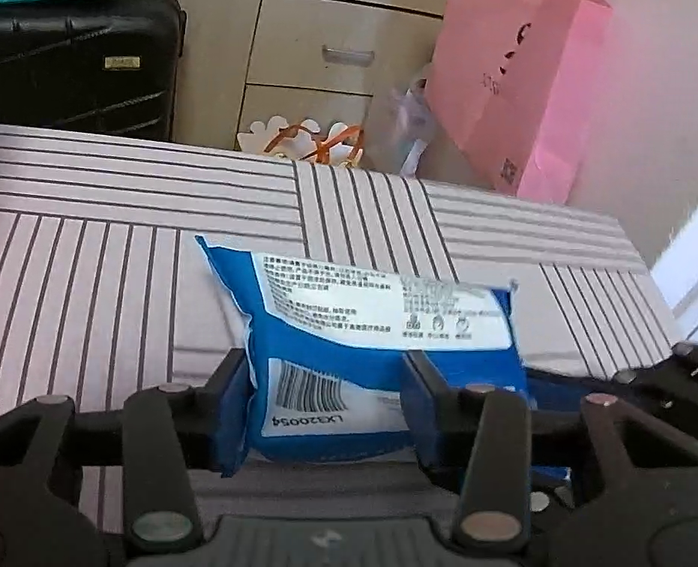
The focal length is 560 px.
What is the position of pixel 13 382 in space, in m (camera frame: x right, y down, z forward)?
(-0.111, 0.035, 0.161)

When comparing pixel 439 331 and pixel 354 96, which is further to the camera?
pixel 354 96

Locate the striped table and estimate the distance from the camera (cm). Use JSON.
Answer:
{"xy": [76, 280], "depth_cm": 19.6}

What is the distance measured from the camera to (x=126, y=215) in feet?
0.74

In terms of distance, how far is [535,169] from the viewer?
612 millimetres

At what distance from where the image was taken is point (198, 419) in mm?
108

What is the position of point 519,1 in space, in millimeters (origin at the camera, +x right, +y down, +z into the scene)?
(221, -350, 620)

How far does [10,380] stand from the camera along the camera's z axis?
16.1 centimetres

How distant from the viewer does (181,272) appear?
21.5cm

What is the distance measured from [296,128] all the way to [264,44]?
0.18 m

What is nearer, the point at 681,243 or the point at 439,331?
the point at 439,331

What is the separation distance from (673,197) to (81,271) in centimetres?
51.8

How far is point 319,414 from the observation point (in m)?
0.16

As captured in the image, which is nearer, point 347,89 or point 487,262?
point 487,262

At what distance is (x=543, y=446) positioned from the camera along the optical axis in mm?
102

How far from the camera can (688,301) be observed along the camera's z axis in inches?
21.87

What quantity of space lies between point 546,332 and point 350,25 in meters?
0.82

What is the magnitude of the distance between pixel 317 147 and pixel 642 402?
93.9 cm
